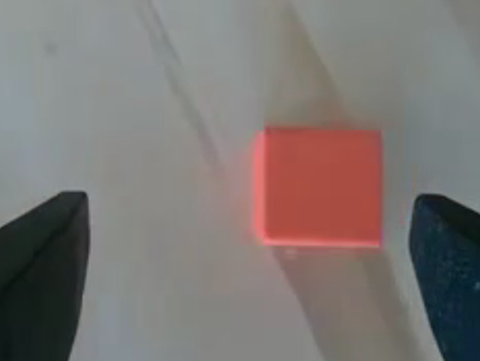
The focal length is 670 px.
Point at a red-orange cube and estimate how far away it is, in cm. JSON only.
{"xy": [322, 186], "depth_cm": 16.7}
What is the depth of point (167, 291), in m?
0.192
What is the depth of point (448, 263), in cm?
9.4
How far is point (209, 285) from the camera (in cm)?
19.3
